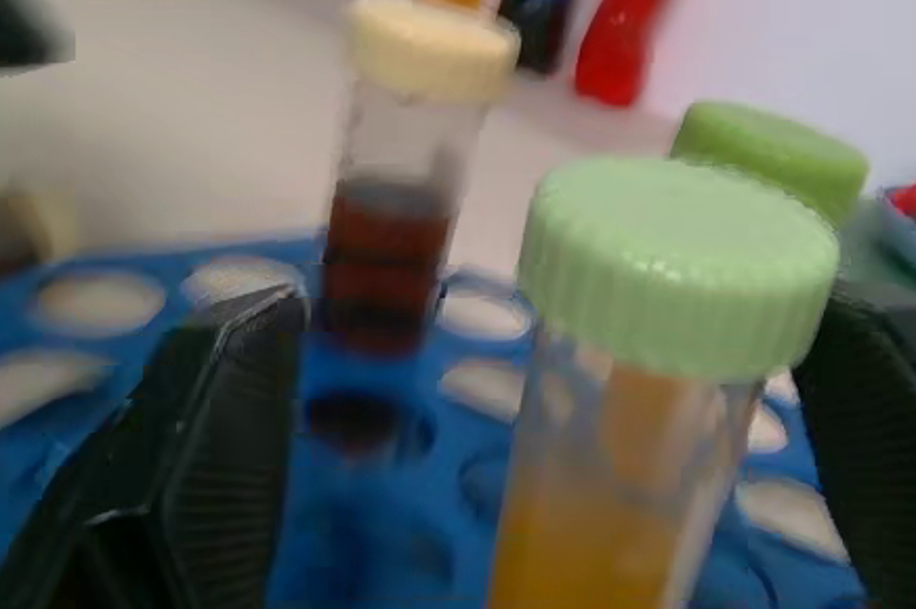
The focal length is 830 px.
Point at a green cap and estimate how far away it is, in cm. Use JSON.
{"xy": [681, 267], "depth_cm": 7.8}
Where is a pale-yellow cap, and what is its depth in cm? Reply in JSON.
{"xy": [429, 51], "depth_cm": 15.0}
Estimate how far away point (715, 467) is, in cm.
9.5
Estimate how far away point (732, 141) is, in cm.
13.9
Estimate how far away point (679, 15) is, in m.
0.65
